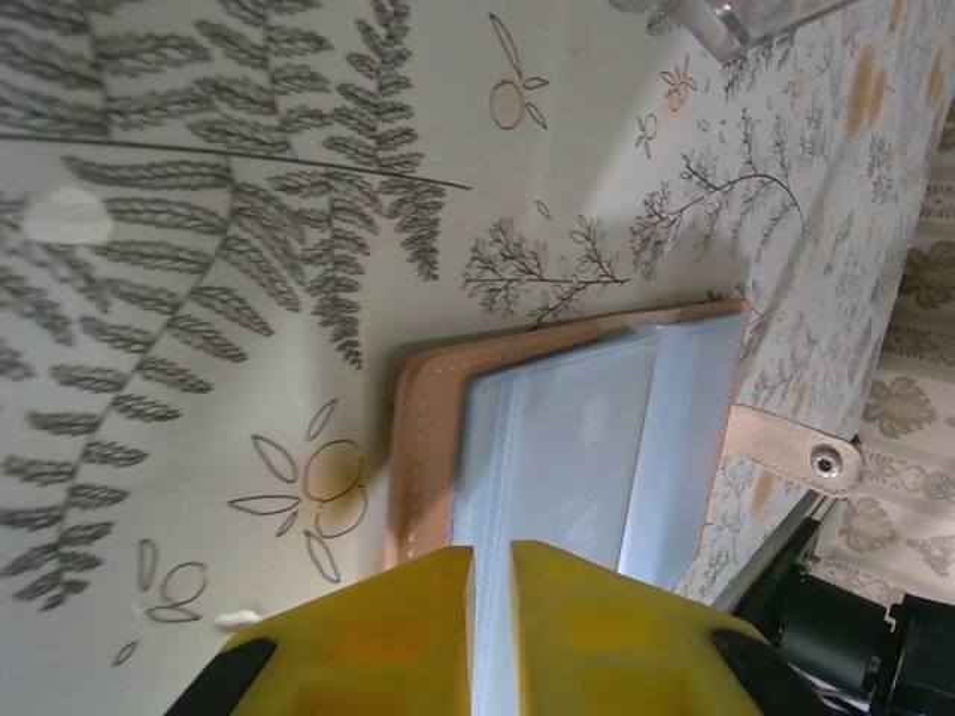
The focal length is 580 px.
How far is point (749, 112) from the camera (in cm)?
17.8
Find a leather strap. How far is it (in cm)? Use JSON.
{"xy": [778, 443], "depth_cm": 21.4}
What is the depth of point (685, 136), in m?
0.150
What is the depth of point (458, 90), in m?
0.090
